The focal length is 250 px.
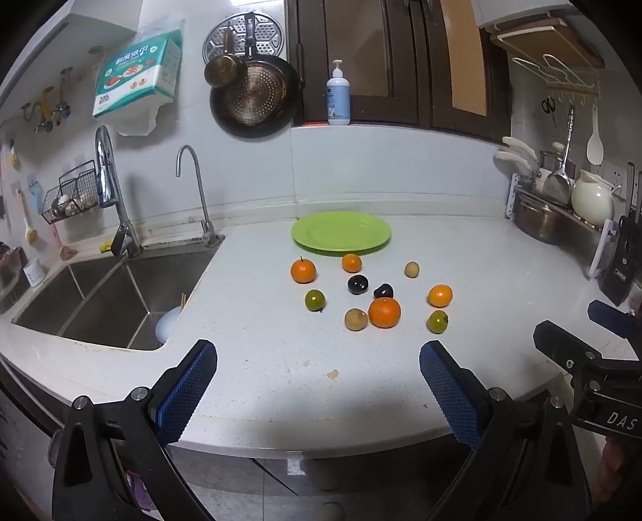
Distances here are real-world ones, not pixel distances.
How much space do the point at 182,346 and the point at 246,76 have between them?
56.1 centimetres

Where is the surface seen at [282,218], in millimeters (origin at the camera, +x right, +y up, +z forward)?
(-96, 145, 647)

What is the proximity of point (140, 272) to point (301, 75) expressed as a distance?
698 mm

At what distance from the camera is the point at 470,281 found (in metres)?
0.377

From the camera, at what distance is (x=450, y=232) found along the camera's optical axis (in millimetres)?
554

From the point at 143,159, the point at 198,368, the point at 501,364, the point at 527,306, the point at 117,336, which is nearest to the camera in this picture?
the point at 198,368

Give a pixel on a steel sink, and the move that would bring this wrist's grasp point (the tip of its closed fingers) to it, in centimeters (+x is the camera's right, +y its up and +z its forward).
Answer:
(108, 296), offset (-55.4, -3.1, 34.6)

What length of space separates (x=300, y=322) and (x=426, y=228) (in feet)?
1.412

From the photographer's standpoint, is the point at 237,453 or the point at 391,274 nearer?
the point at 237,453

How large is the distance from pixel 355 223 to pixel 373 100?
1.200 ft

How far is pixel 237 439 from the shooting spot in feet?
0.599

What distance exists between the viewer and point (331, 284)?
0.389 m

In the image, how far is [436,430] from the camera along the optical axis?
0.592 ft

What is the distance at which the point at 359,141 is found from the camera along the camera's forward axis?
1.832ft

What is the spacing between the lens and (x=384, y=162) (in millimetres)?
591

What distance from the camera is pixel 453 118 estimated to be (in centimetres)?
56.8

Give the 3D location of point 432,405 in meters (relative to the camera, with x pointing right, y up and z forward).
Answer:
(0.115, -0.134, 0.202)

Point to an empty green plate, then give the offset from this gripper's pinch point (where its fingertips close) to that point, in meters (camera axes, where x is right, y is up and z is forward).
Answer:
(341, 232), offset (0.053, 0.124, 0.422)

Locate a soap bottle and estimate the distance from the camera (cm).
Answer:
(338, 95), 49.6 cm
